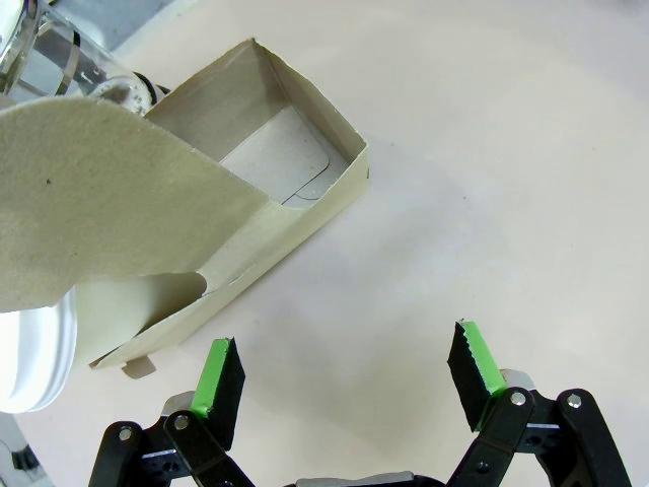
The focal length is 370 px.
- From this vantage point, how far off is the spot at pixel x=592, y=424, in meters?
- 0.070 meters.
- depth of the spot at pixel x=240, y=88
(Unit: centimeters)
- 20.1 centimeters.
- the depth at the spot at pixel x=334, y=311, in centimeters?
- 24.1 centimeters.
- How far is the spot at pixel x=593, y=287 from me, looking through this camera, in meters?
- 0.214 meters.
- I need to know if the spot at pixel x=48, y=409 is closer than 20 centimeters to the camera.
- No.
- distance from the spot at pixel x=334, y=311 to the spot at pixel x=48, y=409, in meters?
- 0.315 meters.
